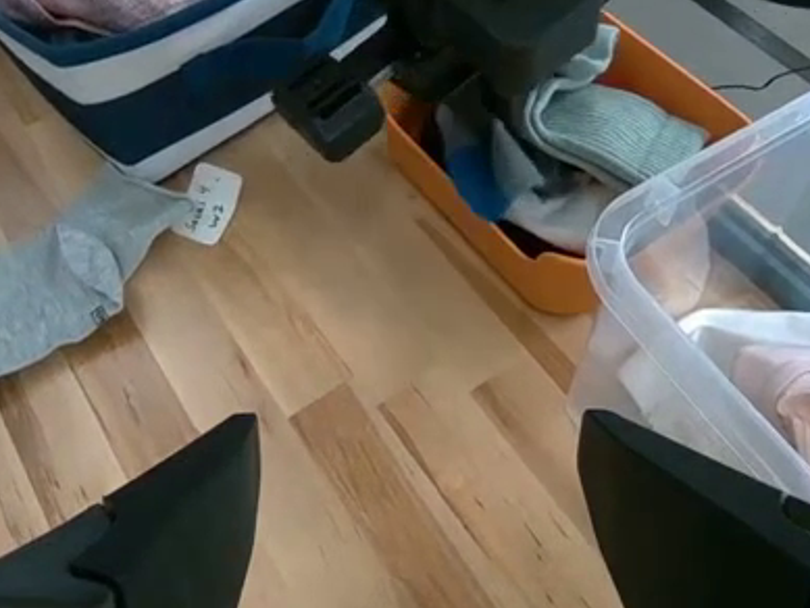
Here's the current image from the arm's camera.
How far must the end effector travel sideways and vertically to aim directly at the orange tray at (667, 90)? Answer in a sentence. You'd go 16.1 cm right and 4.6 cm up.
If I'm looking through this camera, how far away is the orange tray at (667, 90)? Tell me briefly. 38.5 cm from the camera.
